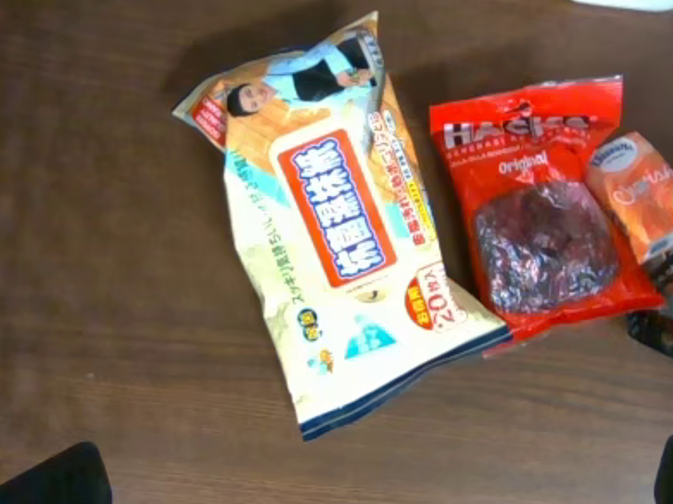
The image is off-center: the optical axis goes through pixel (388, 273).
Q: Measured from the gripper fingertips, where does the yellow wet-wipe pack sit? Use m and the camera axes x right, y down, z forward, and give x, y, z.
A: (-0.007, -0.007, 0.233)
